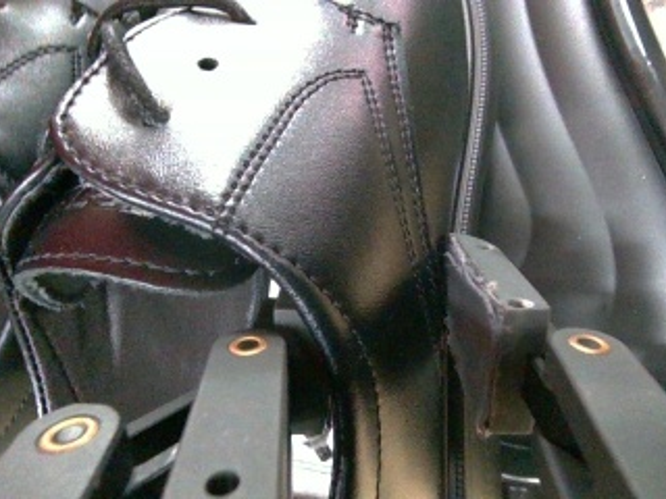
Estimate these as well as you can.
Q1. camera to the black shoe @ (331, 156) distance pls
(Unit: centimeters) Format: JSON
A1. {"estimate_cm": 8.5}

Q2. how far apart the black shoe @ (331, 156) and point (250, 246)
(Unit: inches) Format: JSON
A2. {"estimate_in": 0.9}

